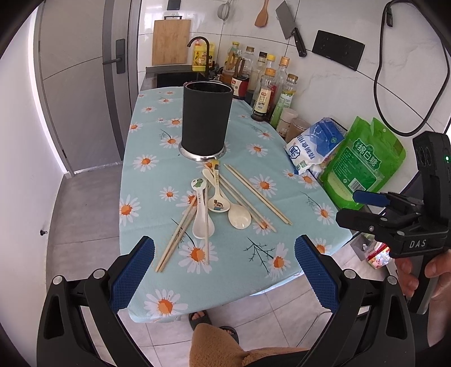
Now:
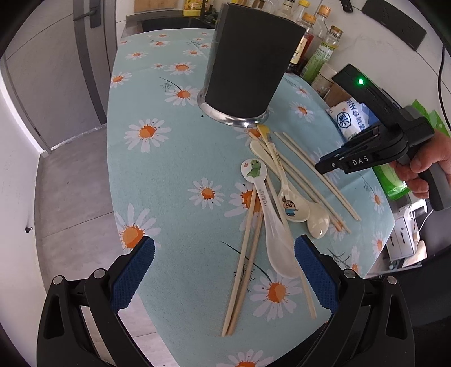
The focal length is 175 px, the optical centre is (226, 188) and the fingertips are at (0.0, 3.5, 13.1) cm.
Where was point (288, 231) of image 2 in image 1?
[210, 217]
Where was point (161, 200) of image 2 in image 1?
[144, 194]
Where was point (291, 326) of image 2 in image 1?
[206, 283]
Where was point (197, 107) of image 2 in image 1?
[177, 149]
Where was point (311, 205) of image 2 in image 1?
[234, 206]
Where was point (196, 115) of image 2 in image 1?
[176, 154]
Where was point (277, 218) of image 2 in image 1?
[205, 209]
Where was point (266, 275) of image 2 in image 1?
[192, 242]
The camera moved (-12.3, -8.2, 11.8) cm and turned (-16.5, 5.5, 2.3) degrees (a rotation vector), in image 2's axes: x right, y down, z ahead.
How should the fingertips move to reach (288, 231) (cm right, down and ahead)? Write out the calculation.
In image 1: (210, 217)
Lens distortion: small
Corrected for the turn = (210, 217) rotated by (16.5, -5.5, -2.3) degrees = (193, 167)
Disparity in x = 193 - 288 = -95 px
Pixels from centre = 193 - 226 = -33 px
Depth = (focal length * move right - pixels from centre * move ahead) / disparity = (175 * (-12.3) - (-33) * 11.8) / (-95) = (-2152.5 - (-389.4)) / (-95) = -1763.1 / (-95) = 18.6 cm
Right of the camera: about 7.0 cm
Down from the camera: about 4.8 cm
From the fingertips = (right, down, depth) - fingertips = (7.0, 4.8, 18.6) - (0.0, 3.5, 13.1) = (7.0, 1.3, 5.5) cm
Is that point where the fingertips would close? no
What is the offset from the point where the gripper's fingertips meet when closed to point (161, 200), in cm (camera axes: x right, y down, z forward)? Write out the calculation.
In image 1: (144, 194)
Lens distortion: small
Corrected for the turn = (144, 194) rotated by (16.5, -5.5, -2.3) degrees = (119, 146)
Disparity in y = 146 - 200 = -54 px
Pixels from centre = 146 - 188 = -42 px
Depth = (focal length * move down - pixels from centre * move ahead) / disparity = (175 * (-8.2) - (-42) * 11.8) / (-54) = (-1435 - (-495.6)) / (-54) = -939.4 / (-54) = 17.4 cm
Right of the camera: about -6.8 cm
Down from the camera: about 1.2 cm
From the fingertips = (right, down, depth) - fingertips = (-6.8, 1.2, 17.4) - (0.0, 3.5, 13.1) = (-6.8, -2.3, 4.3) cm
Is that point where the fingertips would close? no
